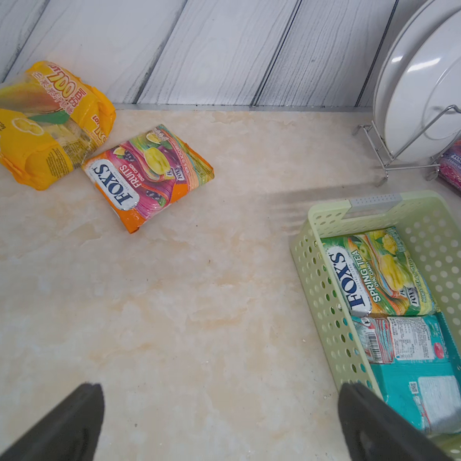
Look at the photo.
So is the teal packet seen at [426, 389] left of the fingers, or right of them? right
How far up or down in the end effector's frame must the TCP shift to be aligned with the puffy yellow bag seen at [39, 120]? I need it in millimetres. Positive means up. 70
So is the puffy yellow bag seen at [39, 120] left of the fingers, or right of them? left
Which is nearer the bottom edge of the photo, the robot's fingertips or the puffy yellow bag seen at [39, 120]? the robot's fingertips
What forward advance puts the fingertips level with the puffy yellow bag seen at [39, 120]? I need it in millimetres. 320
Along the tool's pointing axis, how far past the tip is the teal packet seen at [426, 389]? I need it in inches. 5.3
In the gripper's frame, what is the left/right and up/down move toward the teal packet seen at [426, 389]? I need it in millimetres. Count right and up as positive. 249, -190
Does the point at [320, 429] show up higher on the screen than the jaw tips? no
